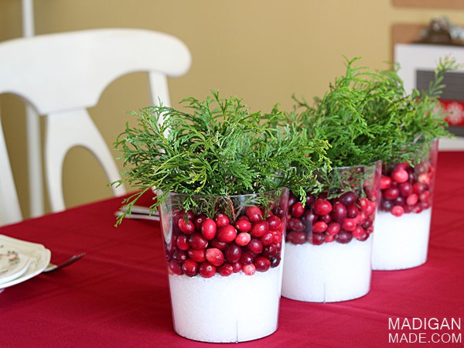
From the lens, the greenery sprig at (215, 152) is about 107.3 cm away.
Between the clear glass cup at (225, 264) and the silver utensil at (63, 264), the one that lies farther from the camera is the silver utensil.
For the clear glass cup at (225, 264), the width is 13.0 cm.
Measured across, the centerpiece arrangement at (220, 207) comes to 18.5 cm.
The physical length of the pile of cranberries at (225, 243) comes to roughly 10.3 cm.
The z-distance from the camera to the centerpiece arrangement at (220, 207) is 106.6 cm.
